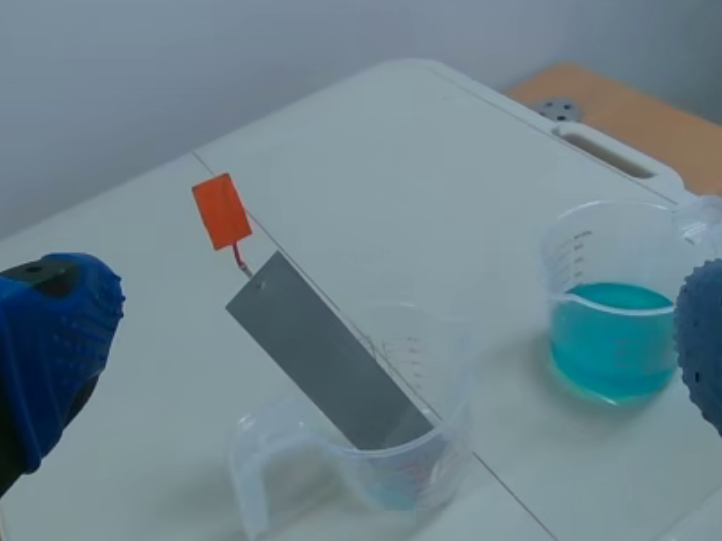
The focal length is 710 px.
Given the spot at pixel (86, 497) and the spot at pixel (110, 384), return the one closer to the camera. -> The spot at pixel (86, 497).
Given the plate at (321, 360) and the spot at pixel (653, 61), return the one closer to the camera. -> The plate at (321, 360).
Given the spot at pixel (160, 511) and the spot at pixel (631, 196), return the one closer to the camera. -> The spot at pixel (160, 511).
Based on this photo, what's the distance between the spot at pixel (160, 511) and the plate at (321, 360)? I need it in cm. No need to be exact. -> About 14 cm.
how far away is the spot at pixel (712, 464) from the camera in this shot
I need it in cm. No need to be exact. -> About 38 cm.
